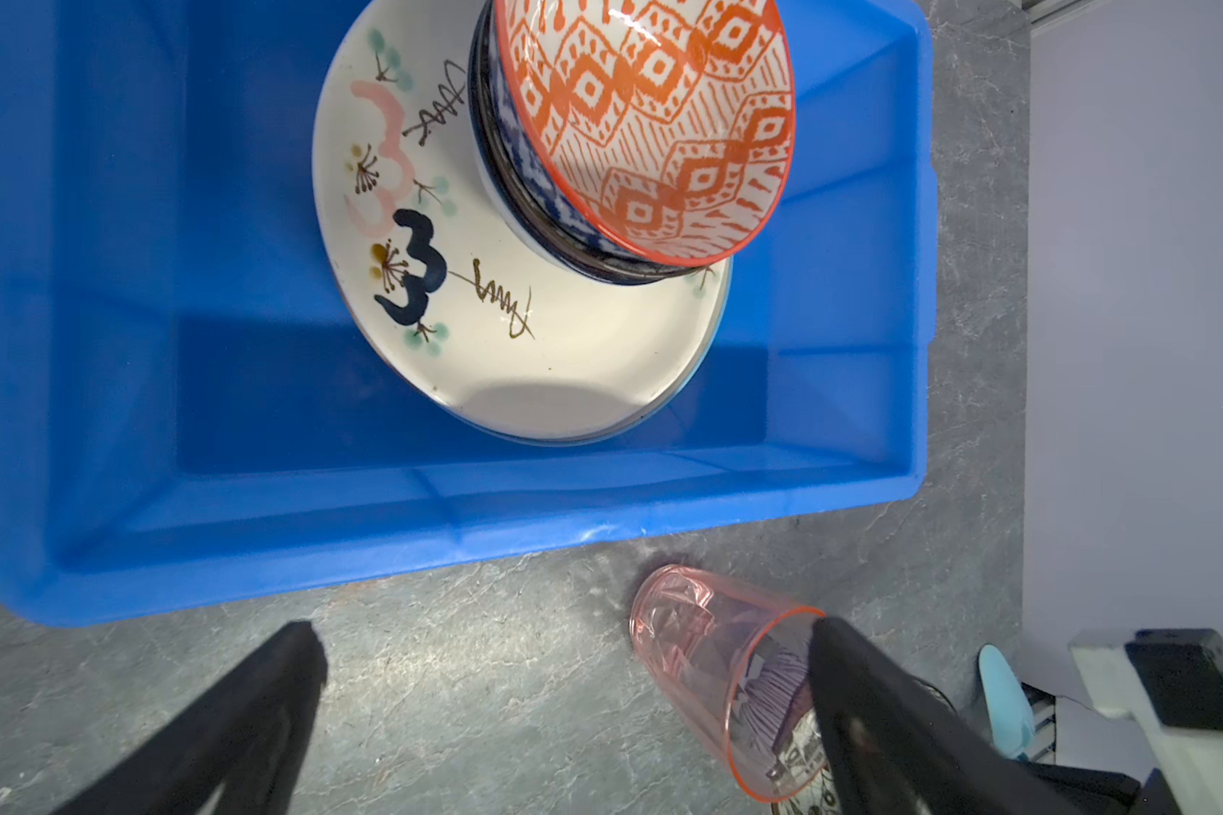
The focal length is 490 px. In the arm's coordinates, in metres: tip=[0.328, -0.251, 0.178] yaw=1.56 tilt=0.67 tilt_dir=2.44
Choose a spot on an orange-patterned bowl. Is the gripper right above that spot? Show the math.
Orange-patterned bowl: at (647, 102)
Going straight down, the gripper lands at: (453, 553)
Gap right in the image ≈ 0.082 m
Gap up in the image ≈ 0.159 m
Image right, in the arm's axes = (cos(yaw), sin(yaw)) = (cos(1.56), sin(1.56)) = (0.011, 1.000)
Image up, in the arm's axes = (-sin(yaw), cos(yaw)) = (-1.000, 0.011)
Move = gap right × image right + gap up × image up = 0.082 × (0.011, 1.000) + 0.159 × (-1.000, 0.011) = (-0.158, 0.084) m
Target = tip + move = (0.328, -0.251) + (-0.158, 0.084) = (0.170, -0.167) m
Distance to move = √((-0.158)² + 0.084²) = 0.179 m
Lined up (within 0.02 m)? 0.179 ≥ 0.02, so no
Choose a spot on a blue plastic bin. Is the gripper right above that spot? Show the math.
Blue plastic bin: at (97, 305)
Going straight down, the gripper lands at: (453, 553)
Gap right in the image ≈ -0.094 m
Gap up in the image ≈ 0.070 m
Image right, in the arm's axes = (cos(yaw), sin(yaw)) = (cos(1.56), sin(1.56)) = (0.011, 1.000)
Image up, in the arm's axes = (-sin(yaw), cos(yaw)) = (-1.000, 0.011)
Move = gap right × image right + gap up × image up = -0.094 × (0.011, 1.000) + 0.070 × (-1.000, 0.011) = (-0.071, -0.093) m
Target = tip + move = (0.328, -0.251) + (-0.071, -0.093) = (0.257, -0.344) m
Distance to move = √((-0.071)² + (-0.093)²) = 0.117 m
Lined up (within 0.02 m)? 0.117 ≥ 0.02, so no
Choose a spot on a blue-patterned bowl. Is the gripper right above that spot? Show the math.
Blue-patterned bowl: at (531, 178)
Going straight down, the gripper lands at: (453, 553)
Gap right in the image ≈ 0.017 m
Gap up in the image ≈ 0.107 m
Image right, in the arm's axes = (cos(yaw), sin(yaw)) = (cos(1.56), sin(1.56)) = (0.011, 1.000)
Image up, in the arm's axes = (-sin(yaw), cos(yaw)) = (-1.000, 0.011)
Move = gap right × image right + gap up × image up = 0.017 × (0.011, 1.000) + 0.107 × (-1.000, 0.011) = (-0.107, 0.018) m
Target = tip + move = (0.328, -0.251) + (-0.107, 0.018) = (0.221, -0.233) m
Distance to move = √((-0.107)² + 0.018²) = 0.109 m
Lined up (within 0.02 m)? 0.109 ≥ 0.02, so no
